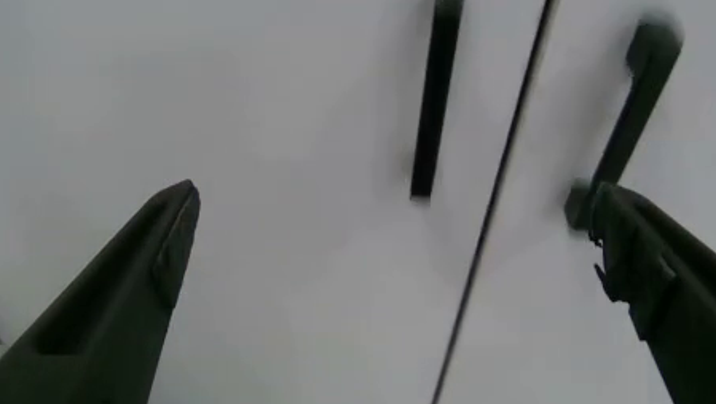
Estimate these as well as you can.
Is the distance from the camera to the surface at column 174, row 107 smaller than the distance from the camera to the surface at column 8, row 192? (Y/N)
Y

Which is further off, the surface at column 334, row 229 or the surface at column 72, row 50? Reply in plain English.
It's the surface at column 334, row 229.

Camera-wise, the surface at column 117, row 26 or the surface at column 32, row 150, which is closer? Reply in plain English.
The surface at column 117, row 26.

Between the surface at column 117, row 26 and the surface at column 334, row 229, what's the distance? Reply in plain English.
approx 140 millimeters

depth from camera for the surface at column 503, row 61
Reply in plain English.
203 millimeters from the camera.

